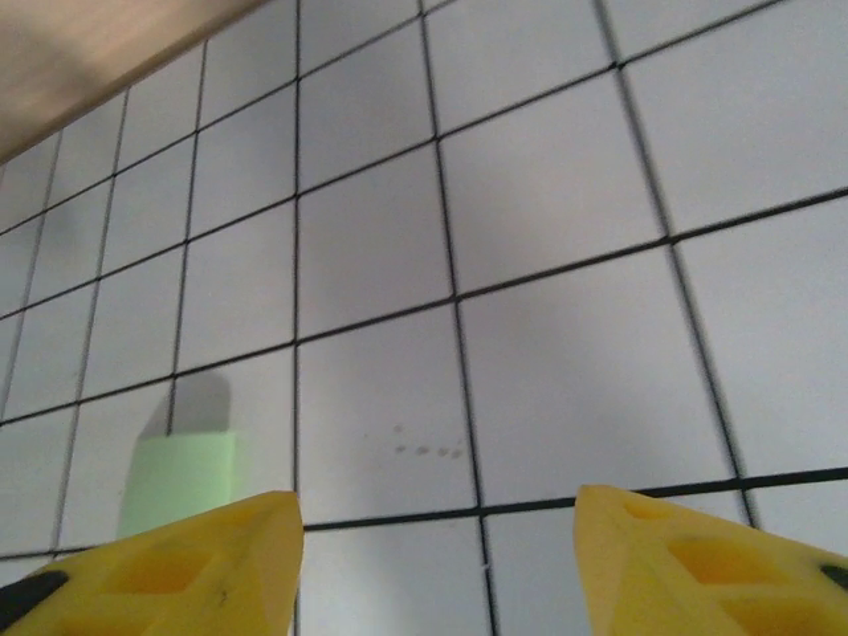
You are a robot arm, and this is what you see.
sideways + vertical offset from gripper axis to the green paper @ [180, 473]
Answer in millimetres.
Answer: The alignment correction needed for the green paper @ [180, 473] in the gripper's frame is 147 mm left and 146 mm down.
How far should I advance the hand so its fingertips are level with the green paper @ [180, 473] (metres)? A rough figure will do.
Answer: Projected onto the approach axis, the distance from the fingertips to the green paper @ [180, 473] comes to 0.17 m.
